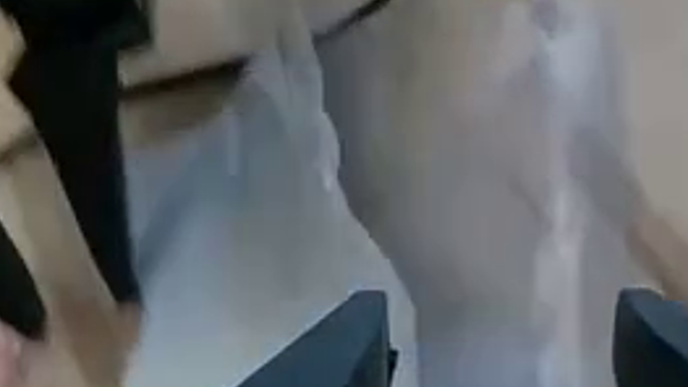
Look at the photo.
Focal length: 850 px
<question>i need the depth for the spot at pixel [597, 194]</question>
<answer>It's 0.166 m away.</answer>
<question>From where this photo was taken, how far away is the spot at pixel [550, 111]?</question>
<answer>Its depth is about 0.175 m.</answer>
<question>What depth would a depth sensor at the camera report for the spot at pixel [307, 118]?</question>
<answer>Roughly 0.211 m.</answer>
